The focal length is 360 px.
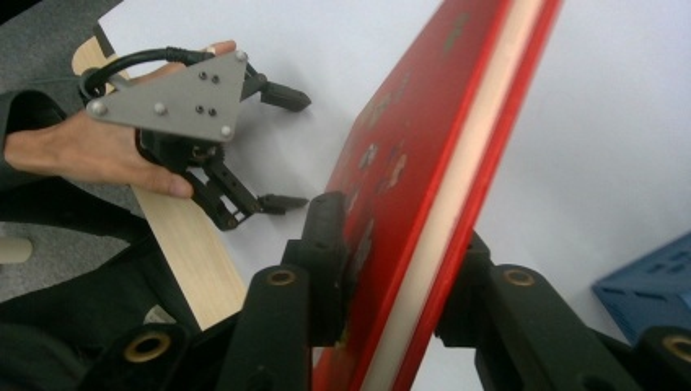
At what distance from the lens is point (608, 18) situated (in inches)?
11.69

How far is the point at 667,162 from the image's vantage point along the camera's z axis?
27.1cm

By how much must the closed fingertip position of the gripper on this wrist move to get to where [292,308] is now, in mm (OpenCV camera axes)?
(-18, 12, -53)

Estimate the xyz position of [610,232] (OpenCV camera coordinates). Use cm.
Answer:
(20.3, 2.8, 26.9)

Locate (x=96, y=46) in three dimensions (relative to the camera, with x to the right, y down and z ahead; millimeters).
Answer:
(-279, -169, 396)

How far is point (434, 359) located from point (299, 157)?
0.202m

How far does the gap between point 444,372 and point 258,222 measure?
19.6cm

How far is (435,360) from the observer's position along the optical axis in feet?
0.898

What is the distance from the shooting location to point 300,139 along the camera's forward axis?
1.065ft

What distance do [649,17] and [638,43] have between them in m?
0.025

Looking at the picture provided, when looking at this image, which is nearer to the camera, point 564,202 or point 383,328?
point 383,328

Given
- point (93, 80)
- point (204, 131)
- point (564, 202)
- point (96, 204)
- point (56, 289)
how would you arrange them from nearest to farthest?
point (204, 131), point (93, 80), point (564, 202), point (56, 289), point (96, 204)

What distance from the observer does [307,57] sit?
1.107 ft

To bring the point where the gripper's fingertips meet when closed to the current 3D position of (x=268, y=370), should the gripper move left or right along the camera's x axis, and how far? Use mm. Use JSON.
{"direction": "left", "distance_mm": 19}

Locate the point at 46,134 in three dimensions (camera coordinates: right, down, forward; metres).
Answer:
(-0.203, -0.042, 0.240)

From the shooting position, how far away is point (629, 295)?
22.3cm

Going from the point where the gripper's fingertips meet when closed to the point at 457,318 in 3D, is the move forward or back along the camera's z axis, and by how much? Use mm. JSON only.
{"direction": "back", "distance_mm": 35}

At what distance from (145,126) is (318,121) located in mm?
166

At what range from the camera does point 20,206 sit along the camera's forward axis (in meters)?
0.376

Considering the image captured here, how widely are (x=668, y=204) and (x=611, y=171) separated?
0.045m

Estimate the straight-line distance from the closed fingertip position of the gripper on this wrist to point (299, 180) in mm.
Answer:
213

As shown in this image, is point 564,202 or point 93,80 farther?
point 564,202

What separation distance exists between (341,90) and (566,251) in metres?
0.230

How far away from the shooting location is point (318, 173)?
1.037ft

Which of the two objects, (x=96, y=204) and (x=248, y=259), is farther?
(x=96, y=204)

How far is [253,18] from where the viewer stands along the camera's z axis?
0.356m

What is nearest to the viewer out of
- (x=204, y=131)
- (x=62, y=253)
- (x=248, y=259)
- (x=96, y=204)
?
(x=204, y=131)
